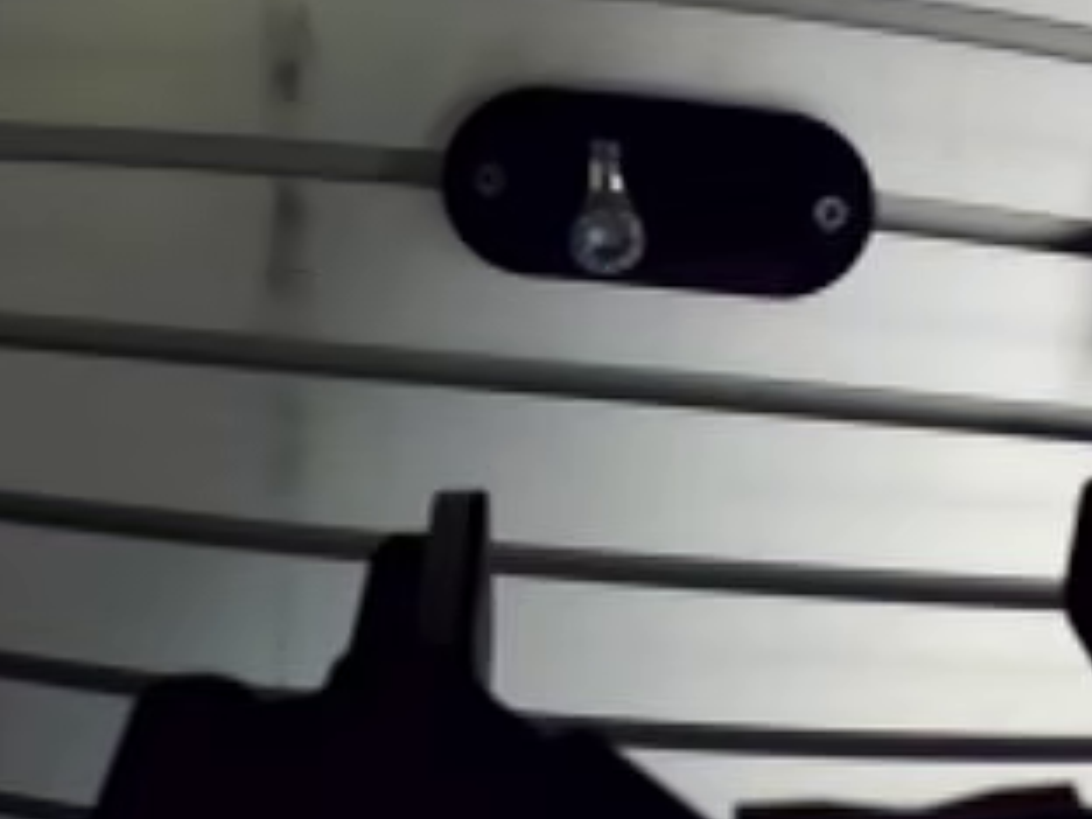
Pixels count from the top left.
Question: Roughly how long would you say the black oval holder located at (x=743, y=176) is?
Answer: about 103 mm

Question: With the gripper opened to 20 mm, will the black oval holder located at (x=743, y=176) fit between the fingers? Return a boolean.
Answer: false

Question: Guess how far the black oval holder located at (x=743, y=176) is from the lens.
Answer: about 315 mm

